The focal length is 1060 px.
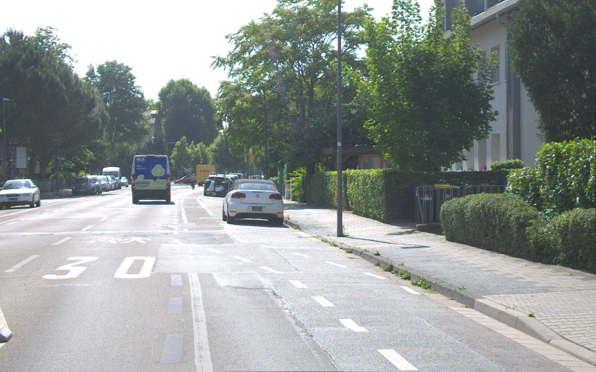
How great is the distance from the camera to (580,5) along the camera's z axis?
76.3ft

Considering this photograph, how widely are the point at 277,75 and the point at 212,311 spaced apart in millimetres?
44994

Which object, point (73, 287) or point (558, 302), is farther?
point (73, 287)

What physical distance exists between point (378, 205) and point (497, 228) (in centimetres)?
1332

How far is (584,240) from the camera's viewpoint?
1538 cm

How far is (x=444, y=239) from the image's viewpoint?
81.7 feet

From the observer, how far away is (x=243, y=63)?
5414 cm

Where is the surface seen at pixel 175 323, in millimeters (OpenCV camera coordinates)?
(-1291, 1505, 11405)

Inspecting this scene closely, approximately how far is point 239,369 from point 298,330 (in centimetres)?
235

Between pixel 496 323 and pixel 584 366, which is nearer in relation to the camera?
pixel 584 366

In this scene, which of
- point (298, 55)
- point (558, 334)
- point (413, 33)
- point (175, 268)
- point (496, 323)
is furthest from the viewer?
point (298, 55)

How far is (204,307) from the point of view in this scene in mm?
12718

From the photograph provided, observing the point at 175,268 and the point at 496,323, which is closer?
the point at 496,323

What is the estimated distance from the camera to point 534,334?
422 inches

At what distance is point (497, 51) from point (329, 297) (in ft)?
82.9

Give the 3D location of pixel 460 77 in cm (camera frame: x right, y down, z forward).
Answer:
(466, -296, 3018)

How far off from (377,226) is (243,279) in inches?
579

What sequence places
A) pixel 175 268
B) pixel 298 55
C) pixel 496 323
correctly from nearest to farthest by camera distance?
pixel 496 323
pixel 175 268
pixel 298 55

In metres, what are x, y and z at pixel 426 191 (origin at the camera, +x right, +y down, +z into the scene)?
(3.59, 0.25, 29.33)

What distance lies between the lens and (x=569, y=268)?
16.3 metres

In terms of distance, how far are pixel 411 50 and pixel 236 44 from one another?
75.7 ft

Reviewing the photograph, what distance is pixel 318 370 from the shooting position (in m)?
8.73

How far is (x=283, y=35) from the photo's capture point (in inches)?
2026
